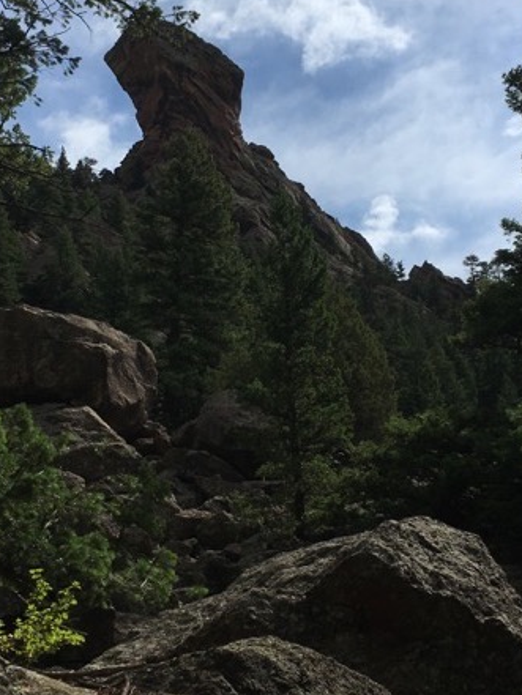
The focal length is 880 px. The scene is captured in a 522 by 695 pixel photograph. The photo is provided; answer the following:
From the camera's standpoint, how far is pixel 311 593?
6.34m

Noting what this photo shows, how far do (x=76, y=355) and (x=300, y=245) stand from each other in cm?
865

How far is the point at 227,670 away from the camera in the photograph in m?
4.67

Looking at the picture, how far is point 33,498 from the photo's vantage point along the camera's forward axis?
30.1 feet

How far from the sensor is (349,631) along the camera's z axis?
623 cm

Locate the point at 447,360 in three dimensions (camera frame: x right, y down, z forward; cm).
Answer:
(1273, 84, 6081)

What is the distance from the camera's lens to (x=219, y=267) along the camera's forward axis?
42.8 metres

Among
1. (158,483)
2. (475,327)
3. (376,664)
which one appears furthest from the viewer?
(475,327)

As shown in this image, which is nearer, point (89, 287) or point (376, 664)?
point (376, 664)

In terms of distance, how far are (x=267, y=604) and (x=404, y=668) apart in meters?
1.02

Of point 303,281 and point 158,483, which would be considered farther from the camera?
point 303,281

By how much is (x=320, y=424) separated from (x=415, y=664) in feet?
68.9

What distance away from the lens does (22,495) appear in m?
9.09

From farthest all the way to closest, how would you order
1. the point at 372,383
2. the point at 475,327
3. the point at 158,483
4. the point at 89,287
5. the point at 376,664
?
1. the point at 89,287
2. the point at 372,383
3. the point at 475,327
4. the point at 158,483
5. the point at 376,664

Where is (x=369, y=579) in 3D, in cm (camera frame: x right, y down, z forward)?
(77, 164, 630)

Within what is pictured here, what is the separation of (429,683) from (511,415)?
410 cm

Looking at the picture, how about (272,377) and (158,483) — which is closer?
(158,483)

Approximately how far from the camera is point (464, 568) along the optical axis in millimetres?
6731

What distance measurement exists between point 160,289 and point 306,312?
571 inches

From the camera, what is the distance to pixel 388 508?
17.6 meters

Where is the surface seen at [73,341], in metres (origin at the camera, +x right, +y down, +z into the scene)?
(-6.52, -0.22, 30.30)

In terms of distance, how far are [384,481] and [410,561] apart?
11.3 meters

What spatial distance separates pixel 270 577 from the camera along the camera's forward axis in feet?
23.0
